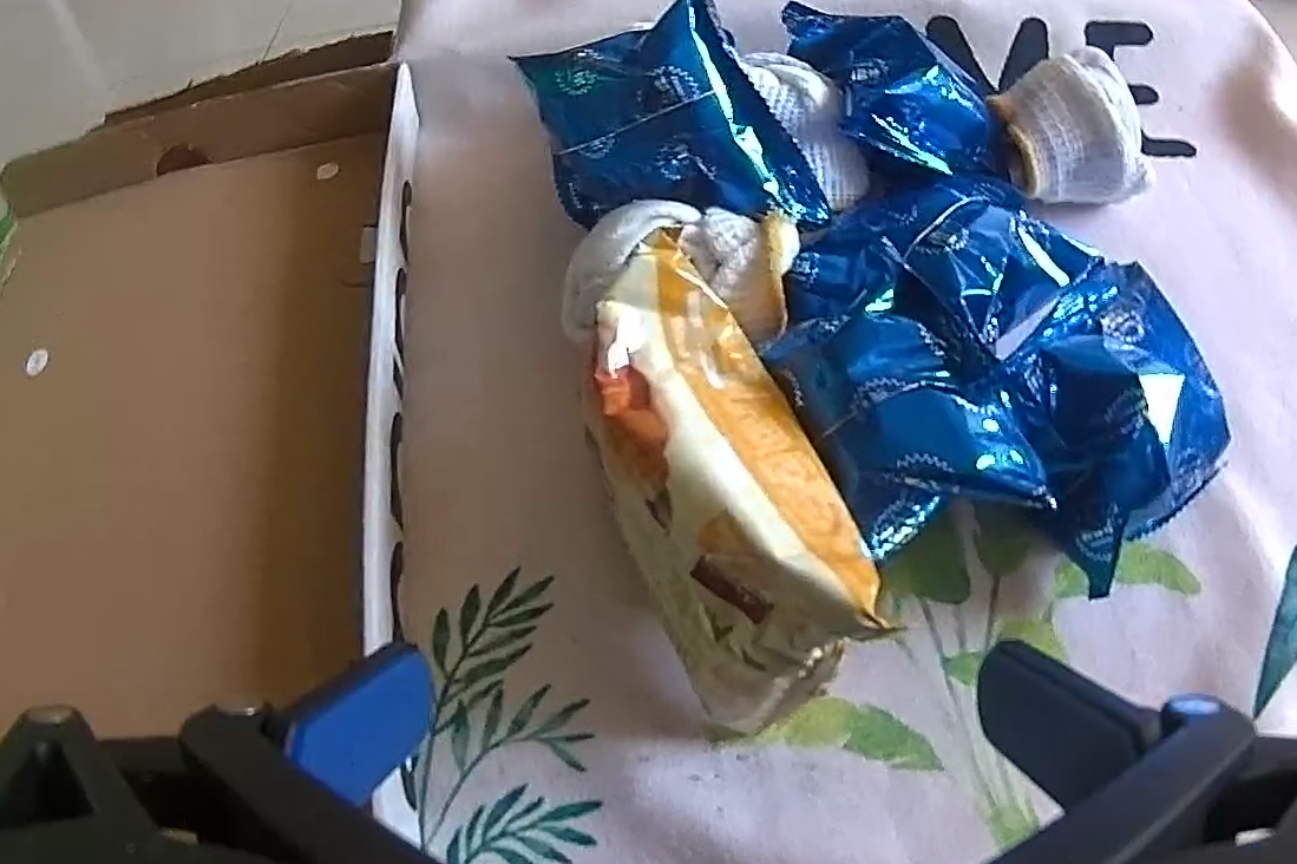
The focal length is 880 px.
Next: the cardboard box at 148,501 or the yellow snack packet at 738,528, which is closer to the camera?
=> The yellow snack packet
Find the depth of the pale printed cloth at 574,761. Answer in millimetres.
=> 234 millimetres
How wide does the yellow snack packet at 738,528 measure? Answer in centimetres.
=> 5.2 centimetres
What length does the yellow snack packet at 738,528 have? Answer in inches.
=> 4.6 inches
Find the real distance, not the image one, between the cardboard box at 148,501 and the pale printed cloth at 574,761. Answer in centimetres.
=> 17.5 centimetres
